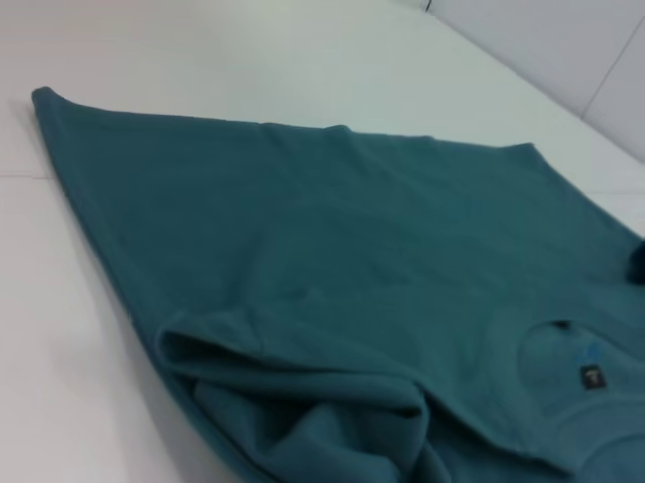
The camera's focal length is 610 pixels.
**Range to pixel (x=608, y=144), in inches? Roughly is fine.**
About 35 in

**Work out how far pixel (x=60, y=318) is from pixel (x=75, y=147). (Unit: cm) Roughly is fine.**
About 15 cm

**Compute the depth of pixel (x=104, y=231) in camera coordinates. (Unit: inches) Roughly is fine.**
About 13 in

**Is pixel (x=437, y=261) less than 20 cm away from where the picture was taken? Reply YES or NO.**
NO

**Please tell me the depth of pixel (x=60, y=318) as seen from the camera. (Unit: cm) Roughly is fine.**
About 28 cm

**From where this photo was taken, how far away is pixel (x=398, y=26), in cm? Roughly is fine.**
About 100 cm

